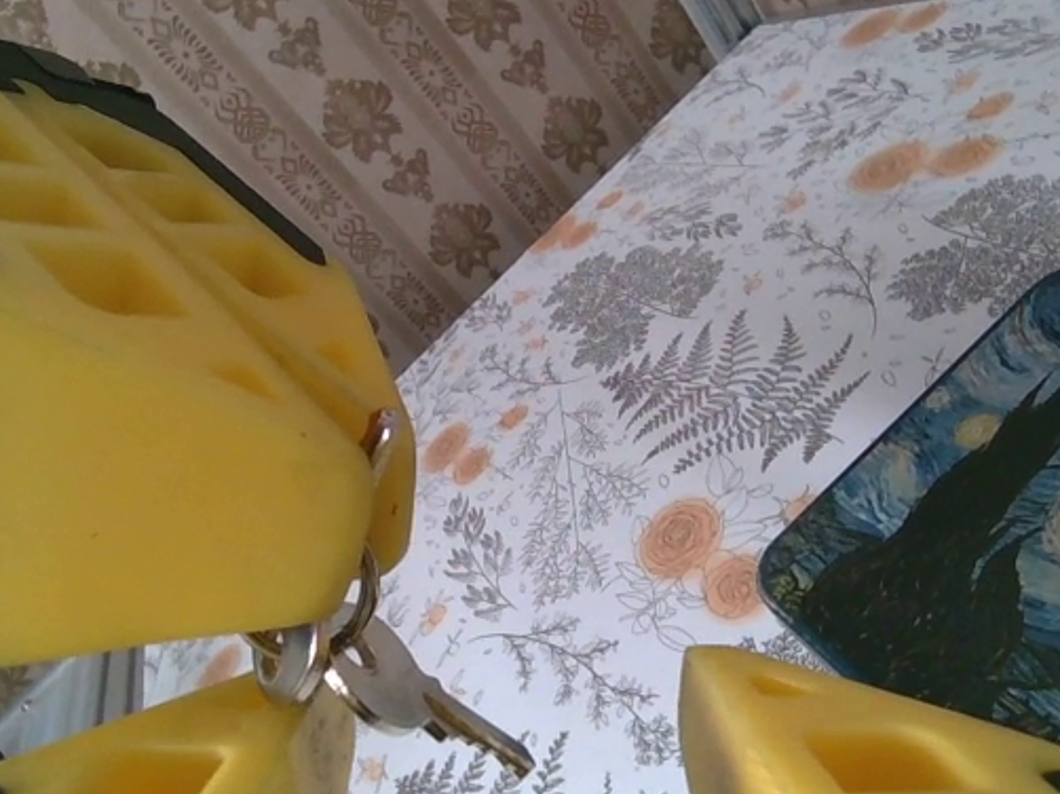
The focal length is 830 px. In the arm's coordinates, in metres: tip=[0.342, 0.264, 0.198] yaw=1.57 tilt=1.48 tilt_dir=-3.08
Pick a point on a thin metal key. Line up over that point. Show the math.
Thin metal key: pixel (376, 674)
Going straight down, the gripper lands at: (517, 687)
Offset right in the image ≈ -0.006 m
Offset up in the image ≈ -0.005 m
Image right, in the arm's axes = (cos(yaw), sin(yaw)) = (cos(1.57), sin(1.57)) = (0.001, 1.000)
Image up, in the arm's axes = (-sin(yaw), cos(yaw)) = (-1.000, 0.001)
Move = offset right × image right + offset up × image up = -0.006 × (0.001, 1.000) + (-0.005) × (-1.000, 0.001) = (0.005, -0.006) m
New position = tip + move = (0.342, 0.264) + (0.005, -0.006) = (0.347, 0.258) m
Length of the move = √(0.005² + (-0.006)²) = 0.008 m
Already lined up (within 0.02 m)? 0.008 < 0.02, so yes
